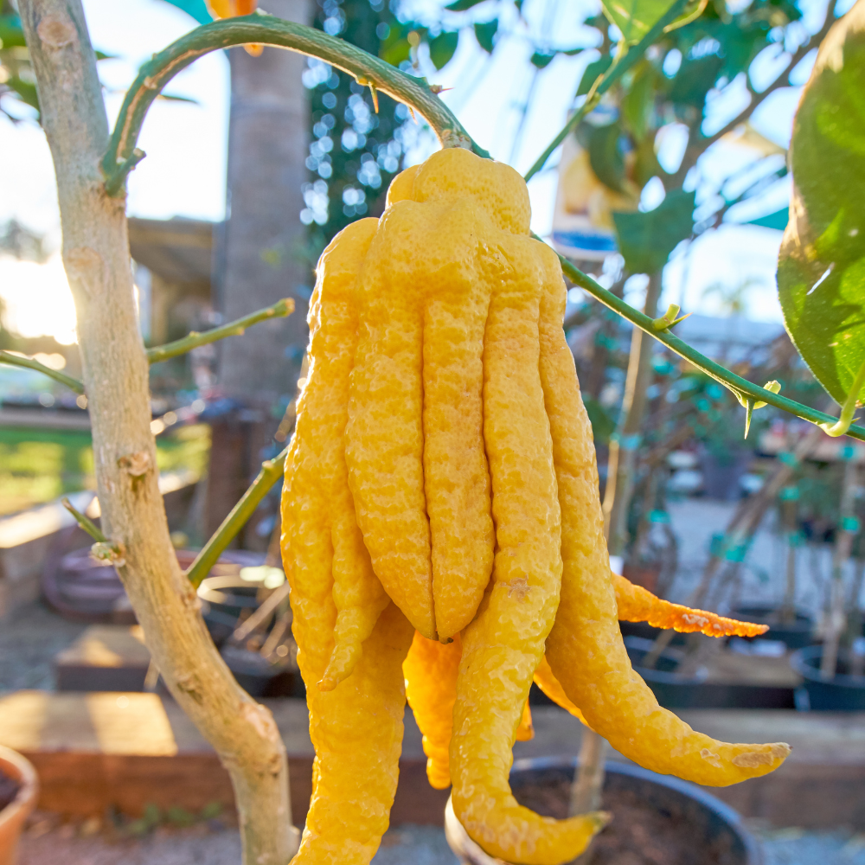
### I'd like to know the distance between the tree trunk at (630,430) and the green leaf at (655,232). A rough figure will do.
About 0.24 m.

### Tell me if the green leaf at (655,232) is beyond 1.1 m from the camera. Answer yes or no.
no

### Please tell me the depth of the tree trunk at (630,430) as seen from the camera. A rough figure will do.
The tree trunk at (630,430) sits about 0.68 m away.

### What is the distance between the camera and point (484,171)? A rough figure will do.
Point (484,171) sits about 0.32 m away.

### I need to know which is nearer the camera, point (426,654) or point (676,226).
Closer: point (426,654)

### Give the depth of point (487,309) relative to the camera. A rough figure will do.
The depth is 0.31 m.

